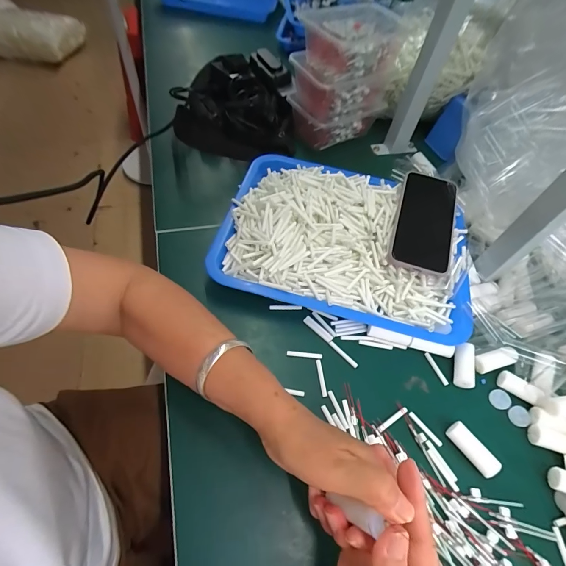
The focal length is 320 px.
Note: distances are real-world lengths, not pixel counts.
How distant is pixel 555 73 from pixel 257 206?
16.70 inches

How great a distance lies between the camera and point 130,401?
437mm

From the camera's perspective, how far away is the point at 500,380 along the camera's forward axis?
1.223 feet

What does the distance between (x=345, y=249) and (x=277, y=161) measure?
19.4 cm

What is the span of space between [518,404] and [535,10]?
1.736ft

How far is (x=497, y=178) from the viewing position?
450 millimetres

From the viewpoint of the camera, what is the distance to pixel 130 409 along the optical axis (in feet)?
1.394

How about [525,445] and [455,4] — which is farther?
[455,4]

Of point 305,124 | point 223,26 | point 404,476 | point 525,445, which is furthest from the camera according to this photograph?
point 223,26

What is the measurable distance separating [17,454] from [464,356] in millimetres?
427

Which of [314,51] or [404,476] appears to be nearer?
[404,476]

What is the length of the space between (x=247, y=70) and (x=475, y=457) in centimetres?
64.9

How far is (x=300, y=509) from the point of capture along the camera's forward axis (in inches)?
11.68

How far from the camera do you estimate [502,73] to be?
1.577 ft

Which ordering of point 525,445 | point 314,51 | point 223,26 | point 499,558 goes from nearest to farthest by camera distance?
1. point 499,558
2. point 525,445
3. point 314,51
4. point 223,26

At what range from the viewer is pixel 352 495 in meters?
0.204

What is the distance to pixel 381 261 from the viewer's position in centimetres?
42.3

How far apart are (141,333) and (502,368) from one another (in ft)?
1.324

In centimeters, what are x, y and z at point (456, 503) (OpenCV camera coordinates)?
(16.3, 20.8, 30.3)

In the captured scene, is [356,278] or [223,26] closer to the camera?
[356,278]

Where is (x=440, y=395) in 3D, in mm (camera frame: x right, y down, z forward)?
(178, 127, 364)

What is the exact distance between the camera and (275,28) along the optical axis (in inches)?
28.70

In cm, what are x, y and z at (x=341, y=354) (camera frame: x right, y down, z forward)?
(6.8, 8.4, 37.6)
